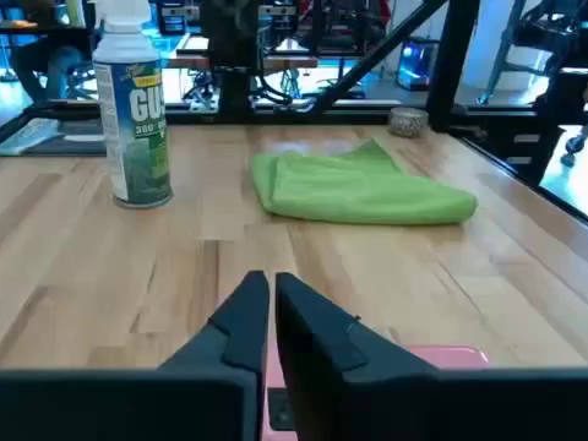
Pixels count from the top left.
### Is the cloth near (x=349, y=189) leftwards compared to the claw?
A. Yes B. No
B

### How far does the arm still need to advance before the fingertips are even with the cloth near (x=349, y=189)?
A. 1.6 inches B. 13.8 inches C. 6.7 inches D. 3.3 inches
B

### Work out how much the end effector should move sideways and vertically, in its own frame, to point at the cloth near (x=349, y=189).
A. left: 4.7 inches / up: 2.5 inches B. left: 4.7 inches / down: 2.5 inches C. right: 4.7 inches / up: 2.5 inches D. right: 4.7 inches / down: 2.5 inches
D

